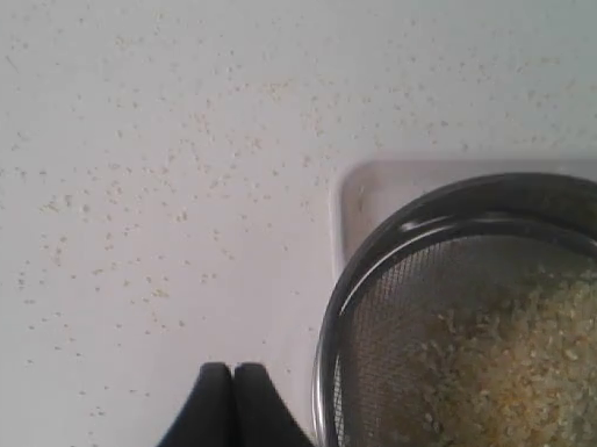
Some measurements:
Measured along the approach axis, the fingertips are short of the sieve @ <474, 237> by 18.4 cm.
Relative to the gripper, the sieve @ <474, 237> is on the right.
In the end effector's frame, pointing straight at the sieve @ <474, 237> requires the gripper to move down.
